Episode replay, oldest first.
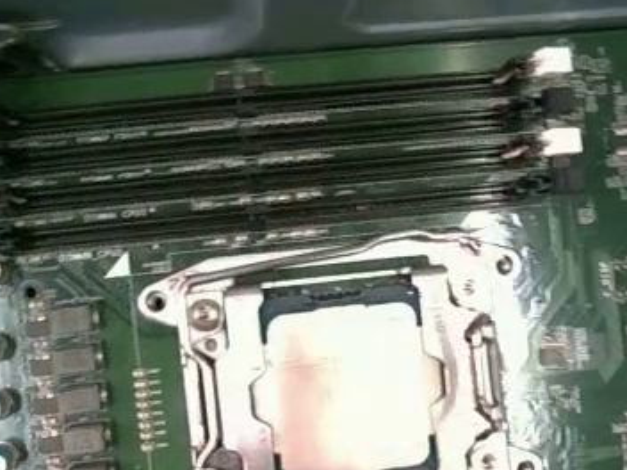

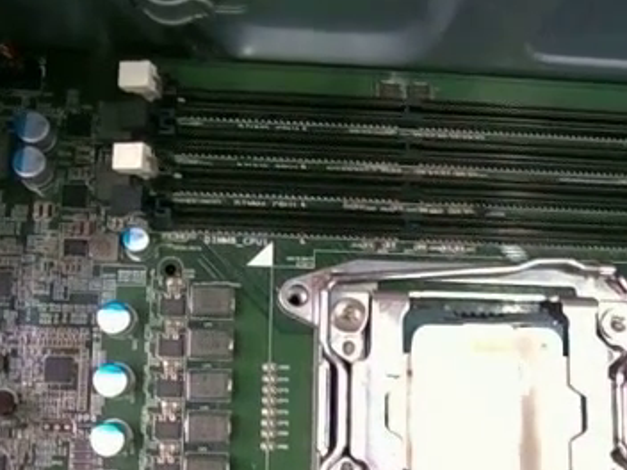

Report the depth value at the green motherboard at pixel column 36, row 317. 17.3 cm
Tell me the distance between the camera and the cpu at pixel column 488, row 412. 17.3 cm
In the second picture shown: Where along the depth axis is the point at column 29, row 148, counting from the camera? 17.4 cm
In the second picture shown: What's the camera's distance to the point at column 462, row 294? 18.2 cm
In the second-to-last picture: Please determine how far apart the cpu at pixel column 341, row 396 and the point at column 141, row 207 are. 7.2 cm
